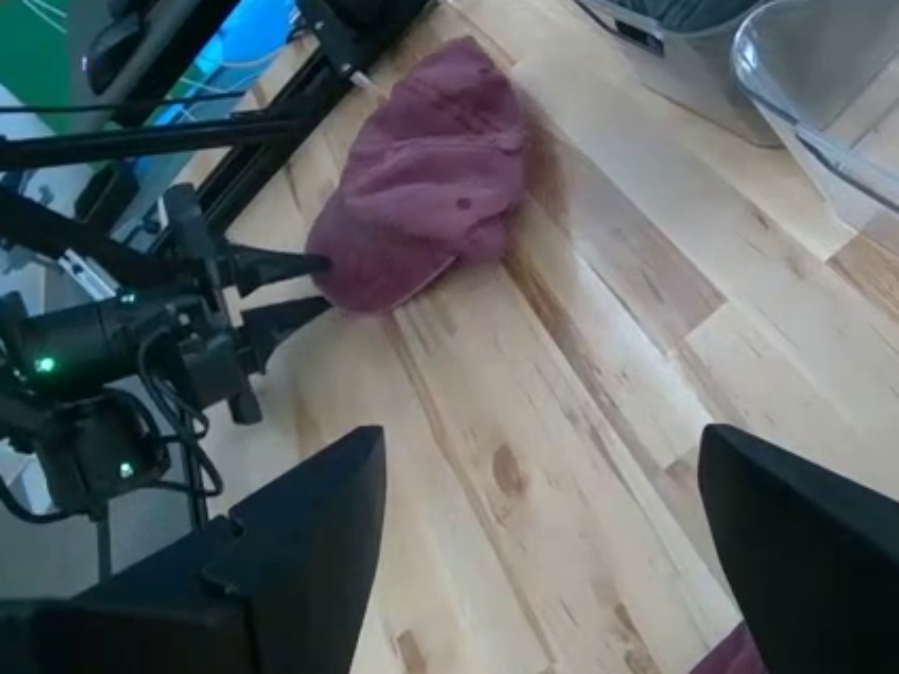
Would packing the maroon hat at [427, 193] away shrink the tally of items right of the gripper in the camera's view? -> no
Sideways bump of the maroon hat with the gripper: leading edge is right or left, camera view? -> left
